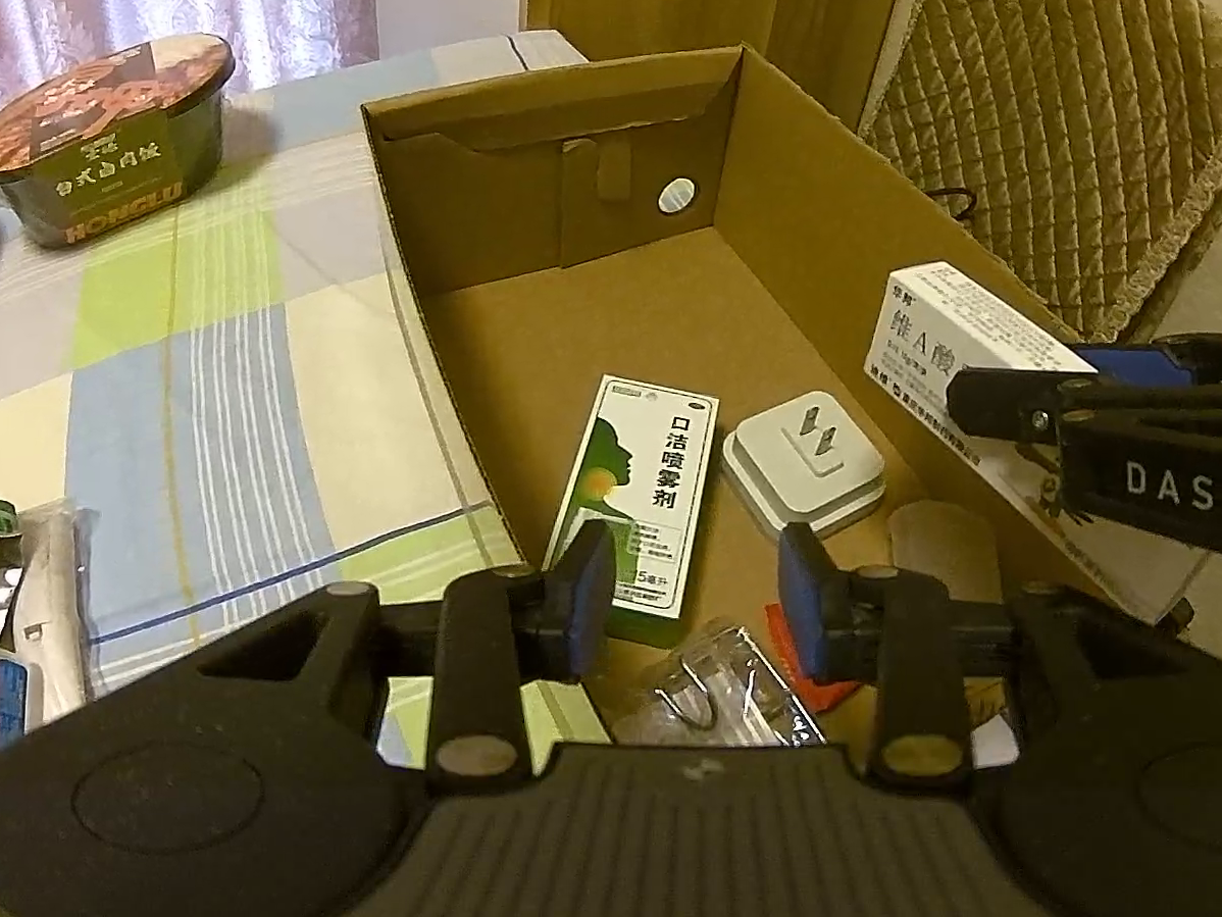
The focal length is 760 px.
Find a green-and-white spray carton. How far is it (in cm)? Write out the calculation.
Location: (637, 490)
Endpoints: (565, 496), (696, 522)
Size in the image = sqrt((696 - 565)^2 + (522 - 496)^2) = 134 px
Actual size: about 5.5 cm
Distance = focal length * actual size / size in the image = 760 * 5.5 / 134 = 31.2 cm
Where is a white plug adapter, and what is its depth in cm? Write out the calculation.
Location: (805, 468)
Endpoints: (770, 408), (842, 526)
Size in the image = sqrt((842 - 770)^2 + (526 - 408)^2) = 138 px
Actual size: about 6.4 cm
Distance = focal length * actual size / size in the image = 760 * 6.4 / 138 = 35.2 cm
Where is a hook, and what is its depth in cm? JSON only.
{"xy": [718, 699], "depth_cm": 27.6}
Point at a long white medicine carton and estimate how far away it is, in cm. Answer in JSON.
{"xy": [963, 336], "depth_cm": 20.7}
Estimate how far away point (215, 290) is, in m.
0.398
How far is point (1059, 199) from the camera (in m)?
0.721
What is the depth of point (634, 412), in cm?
34.3
